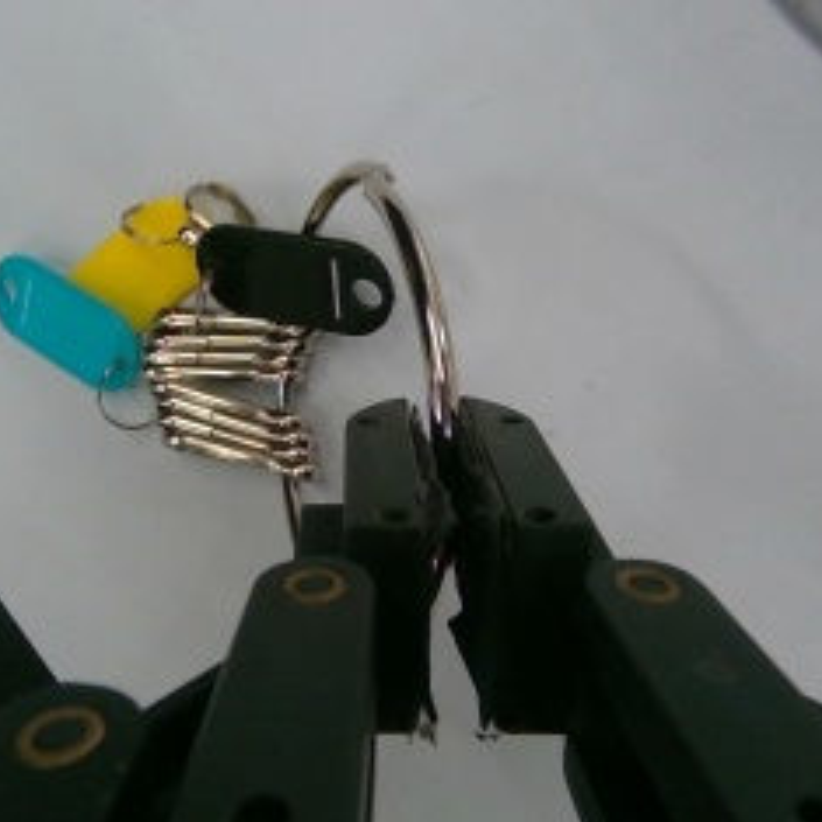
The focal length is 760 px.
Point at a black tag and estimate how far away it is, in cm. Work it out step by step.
Position in the image: (292, 278)
Edge pixels: (198, 263), (395, 296)
Size in the image = sqrt((395 - 198)^2 + (296 - 263)^2) = 200 px
Physical size: about 4.5 cm
Distance = focal length * physical size / size in the image = 760 * 4.5 / 200 = 17.1 cm
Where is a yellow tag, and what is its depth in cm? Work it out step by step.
Position in the image: (138, 271)
Edge pixels: (120, 232), (184, 296)
Size in the image = sqrt((184 - 120)^2 + (296 - 232)^2) = 91 px
Physical size: about 2.2 cm
Distance = focal length * physical size / size in the image = 760 * 2.2 / 91 = 18.4 cm
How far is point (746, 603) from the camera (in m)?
0.165
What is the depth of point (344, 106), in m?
0.174
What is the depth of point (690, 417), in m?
0.164
